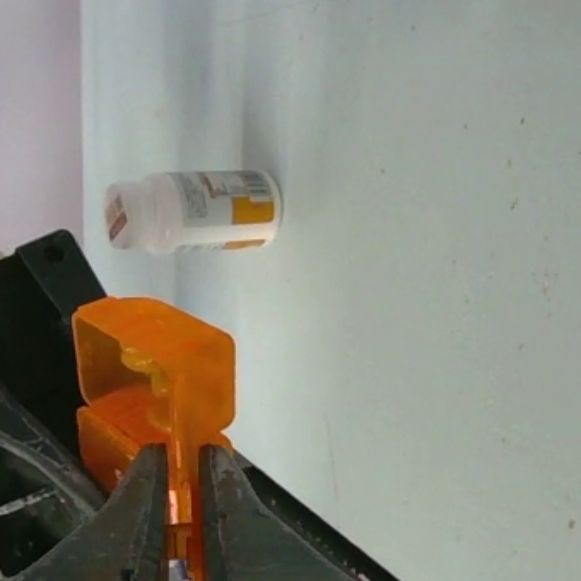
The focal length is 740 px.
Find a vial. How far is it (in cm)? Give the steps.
Pixel: (171, 211)
Endpoints: (104, 216), (280, 207)
Apparent size = sqrt((280 - 104)**2 + (216 - 207)**2) = 176 px
Actual size ~ 11.1 cm
Distance from the camera = focal length * actual size / apparent size = 740 * 11.1 / 176 = 46.7 cm
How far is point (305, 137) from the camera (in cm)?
43.8
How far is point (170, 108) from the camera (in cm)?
57.5
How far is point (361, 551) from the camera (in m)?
0.451
